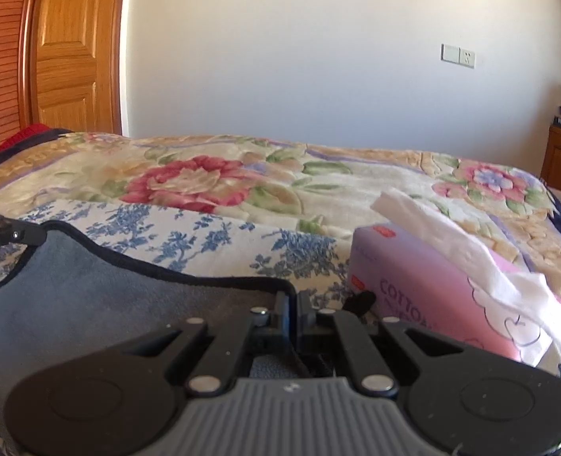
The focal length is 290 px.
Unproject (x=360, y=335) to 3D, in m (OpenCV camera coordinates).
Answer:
(0.022, 0.031, 0.077)

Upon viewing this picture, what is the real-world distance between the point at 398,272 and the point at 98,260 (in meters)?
0.223

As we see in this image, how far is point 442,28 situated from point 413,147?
2.062 feet

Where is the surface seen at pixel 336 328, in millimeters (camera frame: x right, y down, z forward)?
(17, 31, 84)

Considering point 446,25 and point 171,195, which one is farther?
point 446,25

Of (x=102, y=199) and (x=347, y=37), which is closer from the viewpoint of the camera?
(x=102, y=199)

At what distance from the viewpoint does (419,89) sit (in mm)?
1151

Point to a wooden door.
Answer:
[65,48]

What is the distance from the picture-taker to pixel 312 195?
0.463 meters

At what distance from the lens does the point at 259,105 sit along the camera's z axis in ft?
4.664

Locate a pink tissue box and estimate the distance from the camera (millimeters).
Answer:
(442, 297), 141 millimeters

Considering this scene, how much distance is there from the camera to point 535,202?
450 millimetres

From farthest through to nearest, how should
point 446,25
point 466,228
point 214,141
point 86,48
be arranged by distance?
point 86,48
point 446,25
point 214,141
point 466,228

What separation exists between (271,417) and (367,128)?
1.433 metres

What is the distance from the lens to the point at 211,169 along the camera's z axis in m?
0.573

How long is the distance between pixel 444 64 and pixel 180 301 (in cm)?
144.9

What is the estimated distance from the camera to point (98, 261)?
20.2 centimetres

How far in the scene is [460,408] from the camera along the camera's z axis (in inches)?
1.63

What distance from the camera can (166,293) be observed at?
183 millimetres
